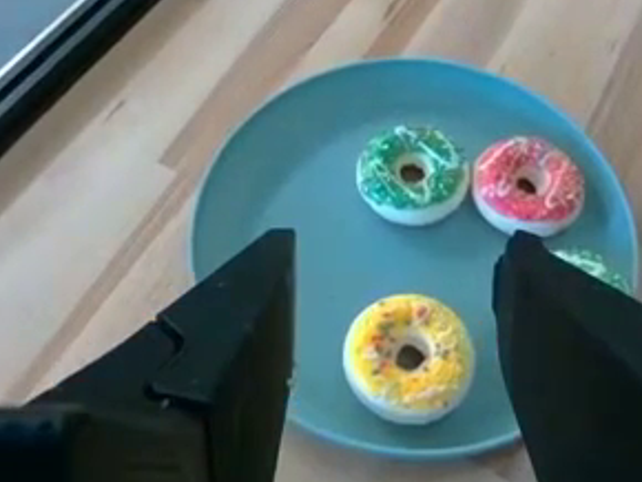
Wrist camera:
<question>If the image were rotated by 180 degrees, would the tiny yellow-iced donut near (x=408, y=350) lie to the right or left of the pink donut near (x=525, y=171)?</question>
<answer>right</answer>
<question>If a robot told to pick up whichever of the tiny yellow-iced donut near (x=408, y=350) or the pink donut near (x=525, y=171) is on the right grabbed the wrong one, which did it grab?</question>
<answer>the tiny yellow-iced donut</answer>
